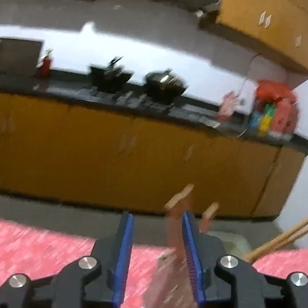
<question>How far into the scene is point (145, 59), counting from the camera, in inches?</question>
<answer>Approximately 70.3 in.</answer>
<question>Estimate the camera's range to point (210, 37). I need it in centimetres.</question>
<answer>Looks like 181.4 cm.</answer>
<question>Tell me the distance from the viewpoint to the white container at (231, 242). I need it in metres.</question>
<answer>Somewhere near 0.331 m.</answer>
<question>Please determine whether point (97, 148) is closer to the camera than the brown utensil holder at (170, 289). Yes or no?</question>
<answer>No.</answer>
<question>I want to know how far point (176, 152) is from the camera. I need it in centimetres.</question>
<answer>150.4 cm.</answer>
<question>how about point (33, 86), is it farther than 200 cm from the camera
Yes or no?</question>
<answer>No.</answer>
